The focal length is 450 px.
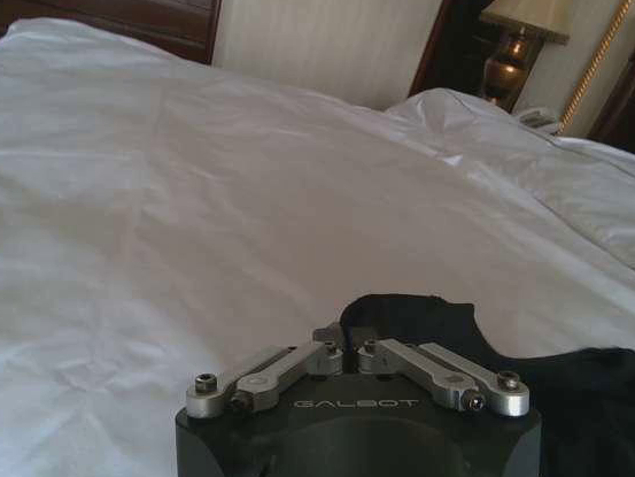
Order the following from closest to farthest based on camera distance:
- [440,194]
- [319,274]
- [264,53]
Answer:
[319,274] → [440,194] → [264,53]

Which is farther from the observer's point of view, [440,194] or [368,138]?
[368,138]

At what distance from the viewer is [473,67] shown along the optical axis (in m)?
3.191

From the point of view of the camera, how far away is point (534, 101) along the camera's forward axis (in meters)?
2.294

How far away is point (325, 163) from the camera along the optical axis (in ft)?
2.423

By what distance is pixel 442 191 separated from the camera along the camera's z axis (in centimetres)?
76.4

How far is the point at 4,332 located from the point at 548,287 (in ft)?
1.866

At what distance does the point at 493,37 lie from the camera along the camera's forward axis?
3.166 metres

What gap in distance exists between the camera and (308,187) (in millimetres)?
630

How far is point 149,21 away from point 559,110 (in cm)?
213.3

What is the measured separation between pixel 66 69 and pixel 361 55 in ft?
8.981

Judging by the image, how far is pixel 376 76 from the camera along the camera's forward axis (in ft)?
10.936

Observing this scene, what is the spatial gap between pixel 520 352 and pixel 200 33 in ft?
8.326

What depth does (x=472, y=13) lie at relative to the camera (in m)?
3.103

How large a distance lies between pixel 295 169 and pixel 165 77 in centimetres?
44.6

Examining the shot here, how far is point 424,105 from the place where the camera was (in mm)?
1433

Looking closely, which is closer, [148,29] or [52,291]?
[52,291]

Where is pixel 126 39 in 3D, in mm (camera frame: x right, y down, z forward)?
(-486, -507, 1139)

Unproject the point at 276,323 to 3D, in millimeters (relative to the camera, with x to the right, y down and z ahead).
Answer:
(-33, 68, 361)

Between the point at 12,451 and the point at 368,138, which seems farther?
the point at 368,138

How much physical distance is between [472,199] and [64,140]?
0.615 meters

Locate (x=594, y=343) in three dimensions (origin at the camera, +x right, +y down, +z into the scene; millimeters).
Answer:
(302, 114, 492)

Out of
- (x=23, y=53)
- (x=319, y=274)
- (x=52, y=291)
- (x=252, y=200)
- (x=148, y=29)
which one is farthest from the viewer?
(x=148, y=29)
